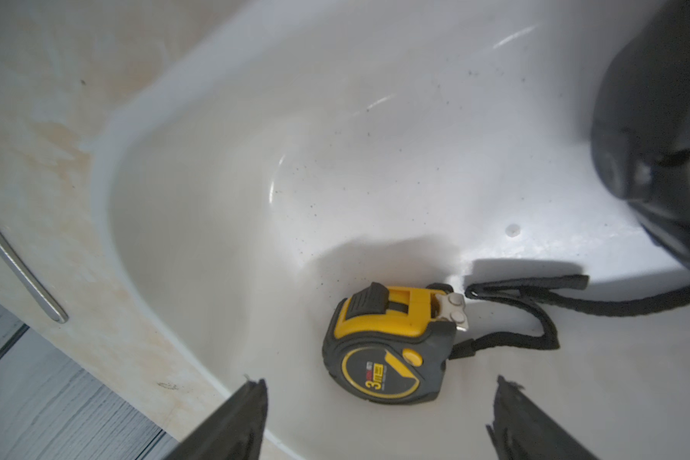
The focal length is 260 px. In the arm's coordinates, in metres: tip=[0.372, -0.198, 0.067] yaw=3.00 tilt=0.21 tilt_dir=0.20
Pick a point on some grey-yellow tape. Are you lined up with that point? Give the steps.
Grey-yellow tape: at (385, 350)
Where the gripper would land: (377, 347)
Error right in the picture ≈ 0.004 m
Error up in the picture ≈ 0.000 m
Picture right, in the arm's axes = (cos(yaw), sin(yaw)) = (cos(3.00), sin(3.00)) = (-0.990, 0.141)
Picture up, in the arm's axes = (-sin(yaw), cos(yaw)) = (-0.141, -0.990)
Move = error right × picture right + error up × picture up = 0.004 × (-0.990, 0.141) + 0.000 × (-0.141, -0.990) = (-0.004, 0.001) m
New position = tip + move = (0.372, -0.198) + (-0.004, 0.001) = (0.368, -0.197) m
Distance to move = √((-0.004)² + 0.001²) = 0.004 m
Lined up (within 0.02 m)? 0.004 < 0.02, so yes
